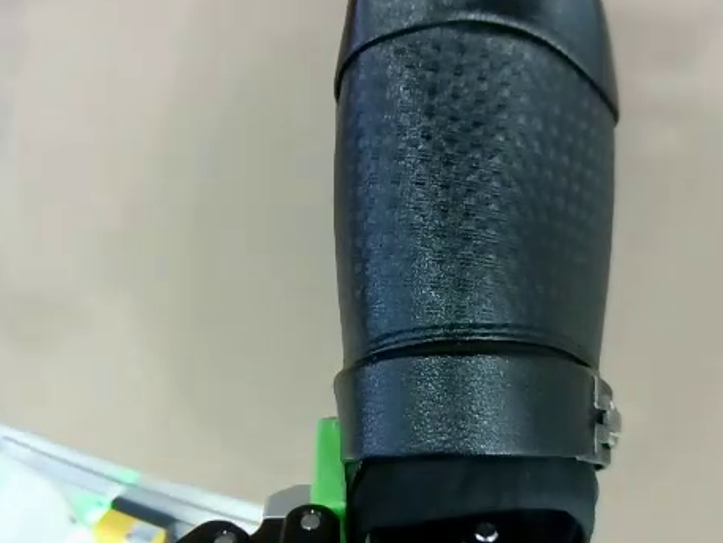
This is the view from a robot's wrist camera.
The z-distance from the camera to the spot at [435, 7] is 12 cm.
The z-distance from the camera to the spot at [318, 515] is 10 cm.
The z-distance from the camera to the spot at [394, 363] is 11 cm.
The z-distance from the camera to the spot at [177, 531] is 55 cm.
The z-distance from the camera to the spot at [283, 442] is 30 cm.
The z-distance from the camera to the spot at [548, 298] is 11 cm.
